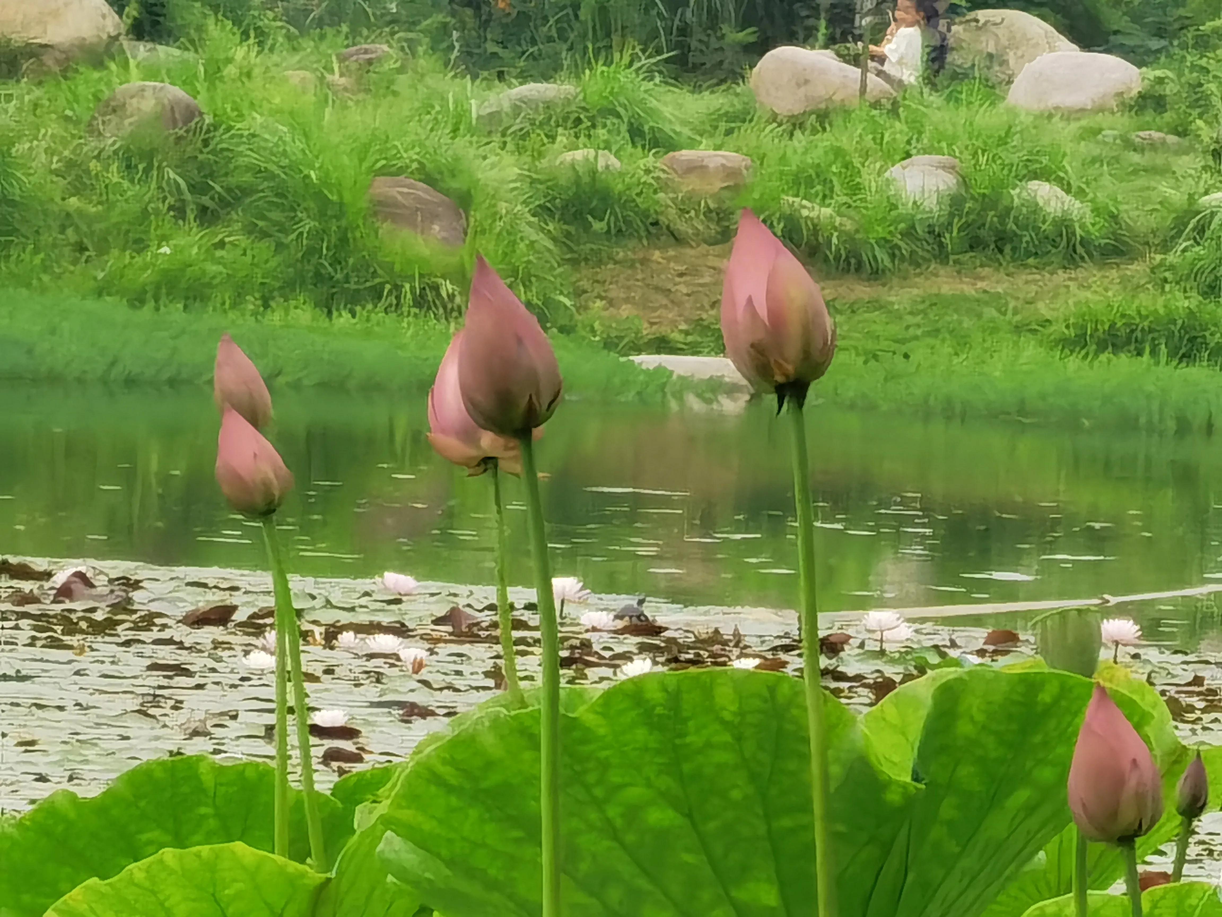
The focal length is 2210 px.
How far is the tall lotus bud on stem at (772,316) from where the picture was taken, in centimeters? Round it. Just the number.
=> 133
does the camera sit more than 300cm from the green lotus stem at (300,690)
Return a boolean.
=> False
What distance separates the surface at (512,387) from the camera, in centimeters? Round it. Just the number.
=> 133
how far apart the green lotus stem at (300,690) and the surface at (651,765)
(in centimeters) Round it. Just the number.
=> 30
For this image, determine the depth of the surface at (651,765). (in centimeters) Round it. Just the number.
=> 141
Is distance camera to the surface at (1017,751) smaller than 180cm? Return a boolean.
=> True
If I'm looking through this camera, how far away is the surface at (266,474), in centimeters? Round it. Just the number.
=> 150
